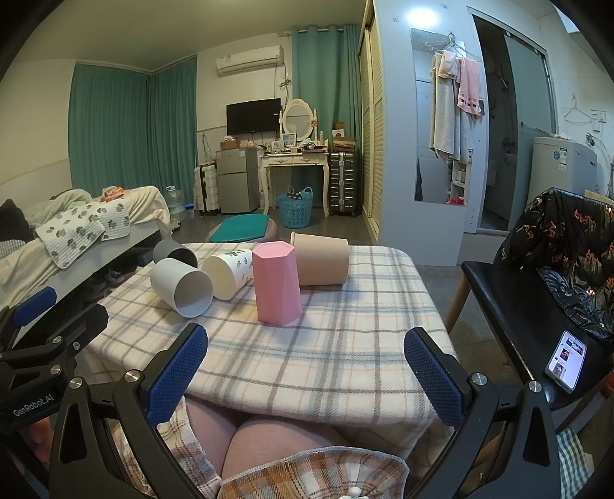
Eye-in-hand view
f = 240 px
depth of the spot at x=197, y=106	102.0in
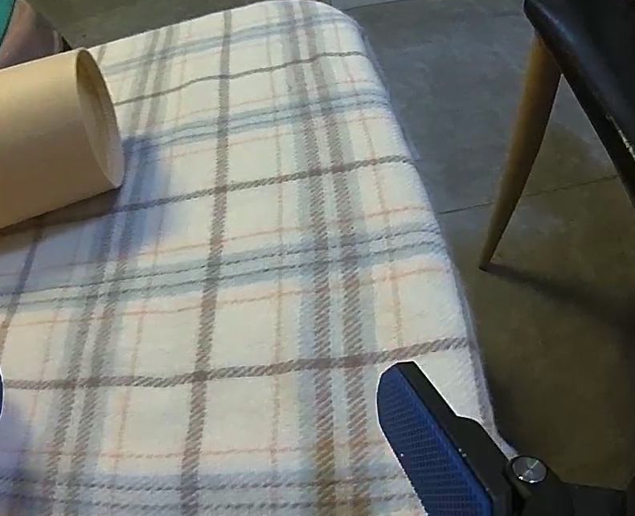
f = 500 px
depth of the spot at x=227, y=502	5.8in
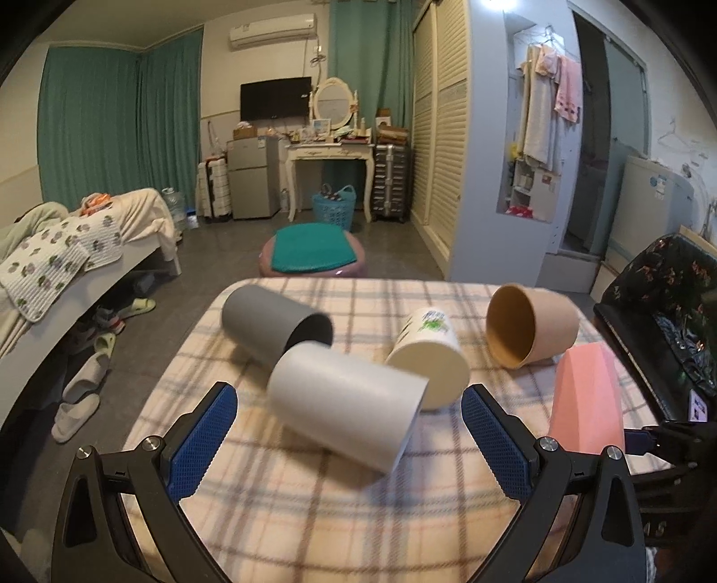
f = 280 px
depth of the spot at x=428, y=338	7.7in
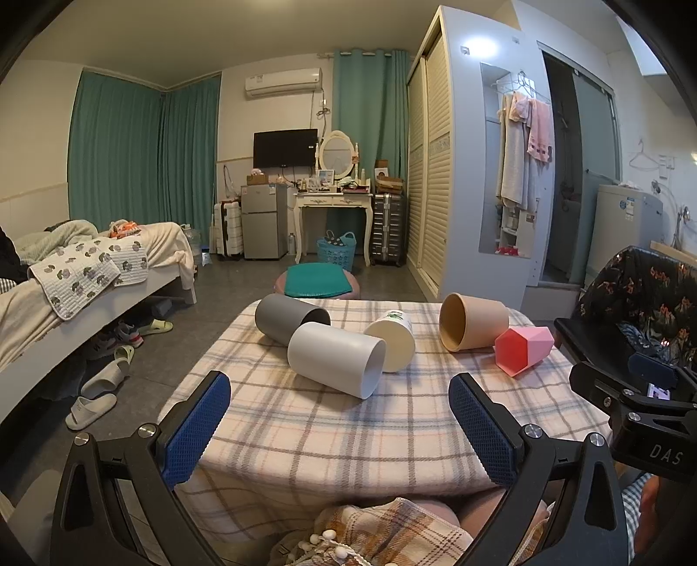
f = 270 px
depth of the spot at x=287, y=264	103.8in
